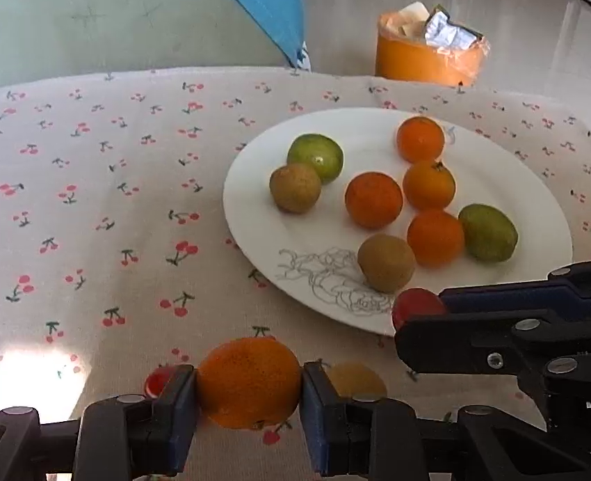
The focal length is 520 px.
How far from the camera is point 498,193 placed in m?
0.32

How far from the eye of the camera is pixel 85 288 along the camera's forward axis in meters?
0.24

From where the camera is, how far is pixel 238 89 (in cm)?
40.5

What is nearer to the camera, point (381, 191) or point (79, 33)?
point (381, 191)

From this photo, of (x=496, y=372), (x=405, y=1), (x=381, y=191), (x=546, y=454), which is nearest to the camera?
(x=546, y=454)

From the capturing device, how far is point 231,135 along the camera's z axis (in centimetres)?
36.1

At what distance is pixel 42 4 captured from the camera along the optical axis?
0.36 meters

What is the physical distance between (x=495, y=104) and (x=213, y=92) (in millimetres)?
247

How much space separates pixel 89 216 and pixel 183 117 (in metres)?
0.12

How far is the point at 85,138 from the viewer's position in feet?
1.12

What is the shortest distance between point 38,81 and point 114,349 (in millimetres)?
296

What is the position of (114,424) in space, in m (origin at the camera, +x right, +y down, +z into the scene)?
(-0.034, 0.035, 0.090)

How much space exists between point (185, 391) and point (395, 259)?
0.14 meters

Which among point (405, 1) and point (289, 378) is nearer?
point (289, 378)

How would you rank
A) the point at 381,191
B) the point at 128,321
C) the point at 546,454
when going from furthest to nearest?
1. the point at 381,191
2. the point at 128,321
3. the point at 546,454

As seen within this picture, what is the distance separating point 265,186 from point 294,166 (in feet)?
0.08

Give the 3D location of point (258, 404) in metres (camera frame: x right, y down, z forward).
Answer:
(-0.009, 0.044, 0.134)

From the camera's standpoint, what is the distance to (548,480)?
66mm

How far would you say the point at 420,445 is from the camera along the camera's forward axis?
0.273 ft

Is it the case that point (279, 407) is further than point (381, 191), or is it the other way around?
point (381, 191)

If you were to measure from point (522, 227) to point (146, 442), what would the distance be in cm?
26.4

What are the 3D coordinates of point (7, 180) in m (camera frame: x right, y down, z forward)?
(-0.186, -0.040, 0.299)

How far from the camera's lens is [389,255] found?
242mm
